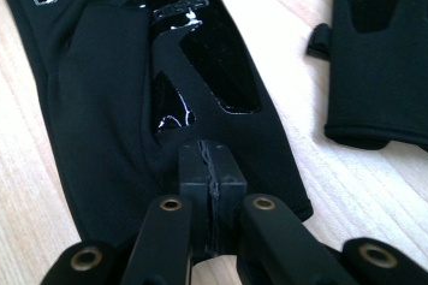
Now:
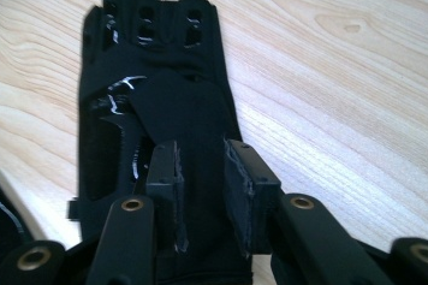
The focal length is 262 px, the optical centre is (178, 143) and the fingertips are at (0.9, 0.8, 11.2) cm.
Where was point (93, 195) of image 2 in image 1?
[359, 28]
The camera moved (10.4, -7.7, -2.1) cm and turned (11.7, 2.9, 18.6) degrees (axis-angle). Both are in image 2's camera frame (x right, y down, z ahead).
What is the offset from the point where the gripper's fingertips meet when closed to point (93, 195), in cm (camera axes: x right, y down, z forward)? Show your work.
In image 1: (359, 28)
Lens distortion: small
Corrected for the turn = (359, 28) rotated by (-11.7, -2.9, -18.6) degrees = (294, 46)
Parallax in x = 294 − 93 = 201 px
Pixels from centre = 294 − 178 = 116 px
Depth = (focal length × move right − pixels from centre × move ahead) ÷ parallax = (262 × 10.4 − 116 × (-2.1)) ÷ 201 = (2724.8 − (-243.6)) ÷ 201 = 2968.4 ÷ 201 = 14.8 cm
Right of the camera = (x − centre x) × depth ÷ focal length = (93 − 178) × 14.8 ÷ 262 = -4.8 cm
Down from the camera = (y − centre y) × depth ÷ focal length = (195 − 143) × 14.8 ÷ 262 = 2.9 cm
From the fingertips = (right, down, depth) − fingertips = (-4.8, 2.9, 14.8) − (0.9, 0.8, 11.2) = (-5.7, 2.1, 3.6) cm
Would the fingertips close on that exact spot? no
